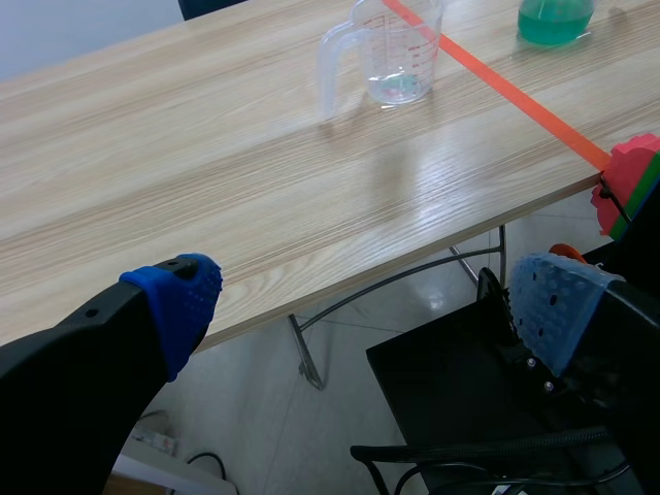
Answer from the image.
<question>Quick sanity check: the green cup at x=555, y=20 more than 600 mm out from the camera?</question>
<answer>No.</answer>
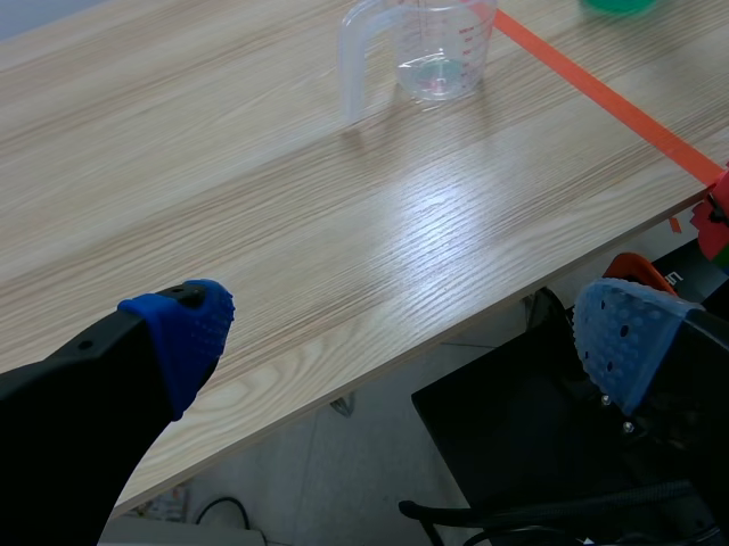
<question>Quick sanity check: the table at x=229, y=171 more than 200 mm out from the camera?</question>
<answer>Yes.</answer>
